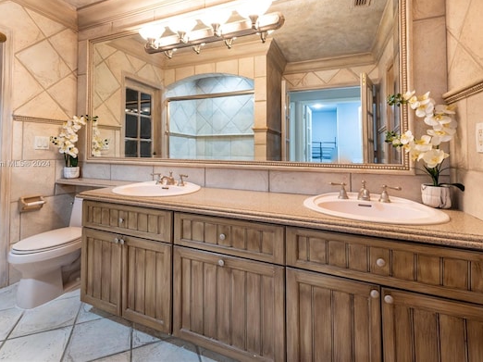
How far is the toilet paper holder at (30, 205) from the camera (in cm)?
221.9
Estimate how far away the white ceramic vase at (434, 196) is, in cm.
129.4
